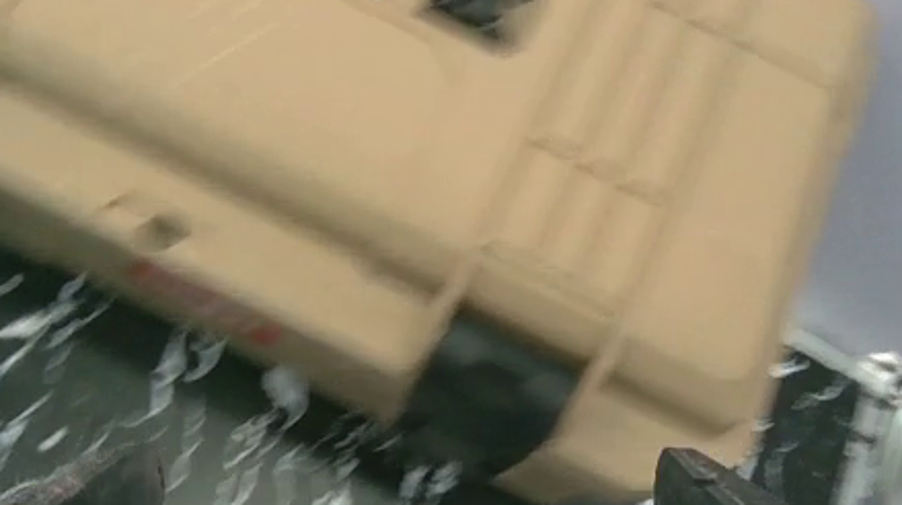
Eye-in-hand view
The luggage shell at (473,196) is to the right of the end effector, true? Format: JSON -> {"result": true}
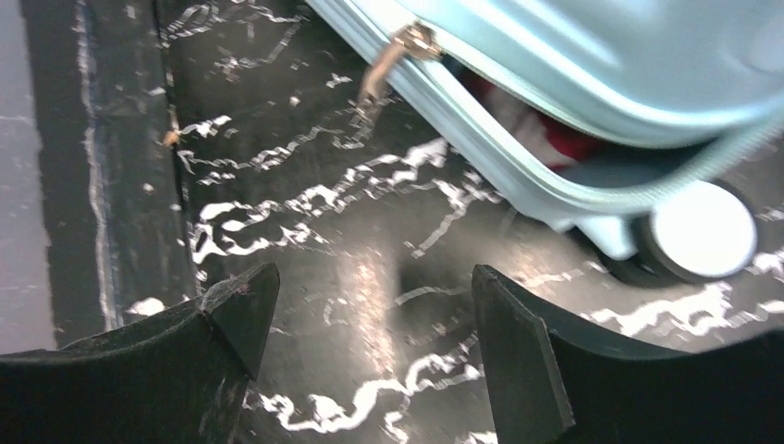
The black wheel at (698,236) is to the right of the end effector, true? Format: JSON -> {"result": true}
